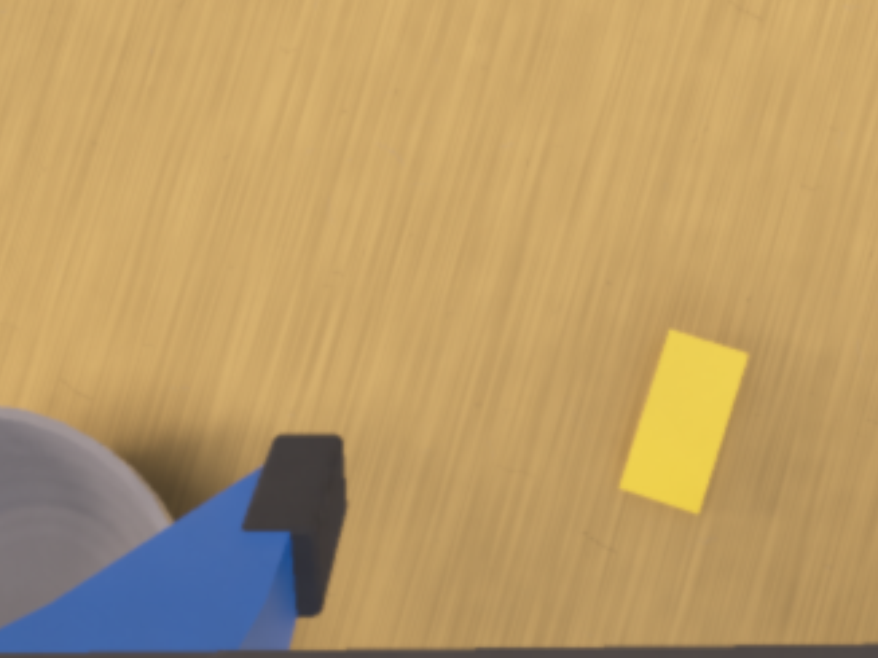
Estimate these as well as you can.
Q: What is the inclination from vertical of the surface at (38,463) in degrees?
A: 37°
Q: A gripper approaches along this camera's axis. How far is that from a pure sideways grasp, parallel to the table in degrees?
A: 80°
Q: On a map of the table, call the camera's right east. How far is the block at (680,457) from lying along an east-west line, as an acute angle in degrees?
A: 72°
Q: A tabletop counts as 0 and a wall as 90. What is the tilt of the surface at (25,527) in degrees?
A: 7°
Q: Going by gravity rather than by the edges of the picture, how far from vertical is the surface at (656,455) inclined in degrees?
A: 90°
